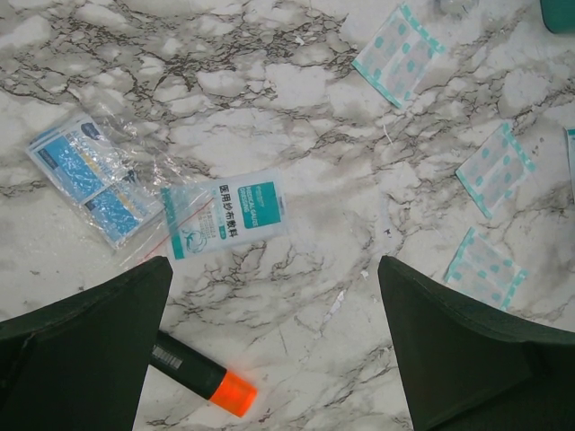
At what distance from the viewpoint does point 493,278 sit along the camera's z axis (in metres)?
0.375

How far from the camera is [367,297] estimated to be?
0.333 meters

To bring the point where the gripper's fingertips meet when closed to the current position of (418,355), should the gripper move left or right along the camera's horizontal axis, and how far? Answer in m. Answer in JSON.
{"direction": "right", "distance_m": 0.045}

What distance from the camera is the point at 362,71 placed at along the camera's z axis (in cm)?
33.5

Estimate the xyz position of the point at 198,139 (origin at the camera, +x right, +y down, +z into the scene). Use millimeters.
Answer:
(-77, -67, 293)

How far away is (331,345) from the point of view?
12.71 inches

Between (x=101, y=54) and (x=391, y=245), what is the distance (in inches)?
11.76

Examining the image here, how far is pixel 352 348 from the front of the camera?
32.8 cm

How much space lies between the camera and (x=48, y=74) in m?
0.263

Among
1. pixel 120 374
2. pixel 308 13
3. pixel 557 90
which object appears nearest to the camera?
pixel 120 374

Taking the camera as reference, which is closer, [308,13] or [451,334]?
[451,334]

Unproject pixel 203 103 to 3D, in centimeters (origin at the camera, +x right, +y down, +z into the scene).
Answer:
(-7.3, -9.7, 29.4)

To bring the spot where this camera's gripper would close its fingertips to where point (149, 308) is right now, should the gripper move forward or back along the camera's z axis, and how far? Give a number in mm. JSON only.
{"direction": "back", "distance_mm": 22}

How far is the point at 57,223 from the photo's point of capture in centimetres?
26.3

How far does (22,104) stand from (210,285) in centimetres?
19.6

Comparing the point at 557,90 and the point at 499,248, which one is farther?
the point at 557,90

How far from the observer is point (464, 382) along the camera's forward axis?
0.257 feet

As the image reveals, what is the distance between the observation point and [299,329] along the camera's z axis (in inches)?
12.38

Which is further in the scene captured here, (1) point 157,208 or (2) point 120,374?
(1) point 157,208

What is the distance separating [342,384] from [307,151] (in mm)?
218

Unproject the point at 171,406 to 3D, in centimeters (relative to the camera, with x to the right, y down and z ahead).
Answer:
(-9.7, 15.1, 28.3)

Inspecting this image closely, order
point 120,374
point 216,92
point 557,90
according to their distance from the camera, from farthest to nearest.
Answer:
1. point 557,90
2. point 216,92
3. point 120,374

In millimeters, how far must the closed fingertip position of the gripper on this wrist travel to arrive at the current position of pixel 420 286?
63

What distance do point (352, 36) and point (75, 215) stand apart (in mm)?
290

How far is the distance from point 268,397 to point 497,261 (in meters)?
0.275

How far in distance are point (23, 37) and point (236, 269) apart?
0.238 meters

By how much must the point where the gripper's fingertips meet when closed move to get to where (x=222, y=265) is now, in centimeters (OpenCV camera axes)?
(-5.1, 1.9, 14.8)
